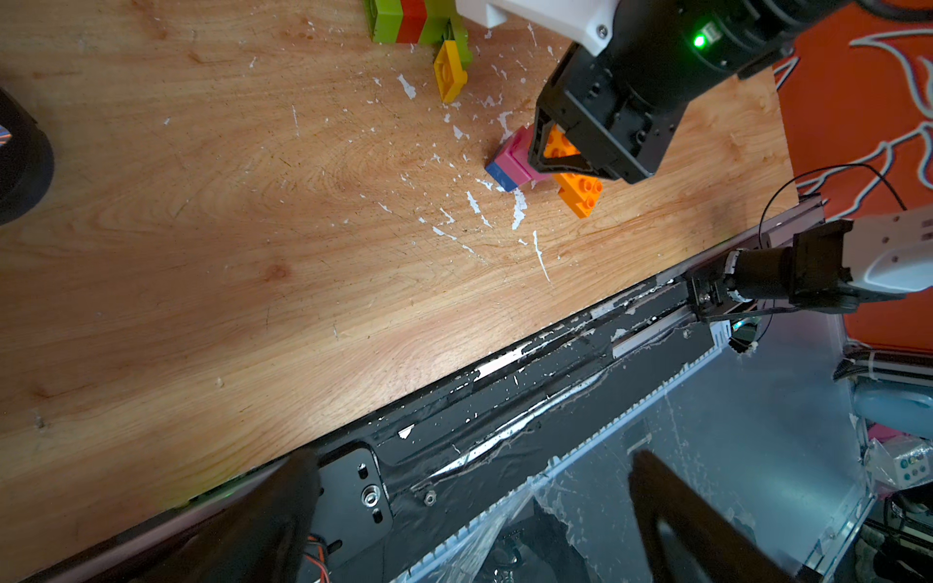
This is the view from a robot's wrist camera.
- Work out where to send the fingers, relative to themselves, to reach the yellow brick at <450, 71>.
- Shift 16 mm left, 111 mm up and 242 mm forward.
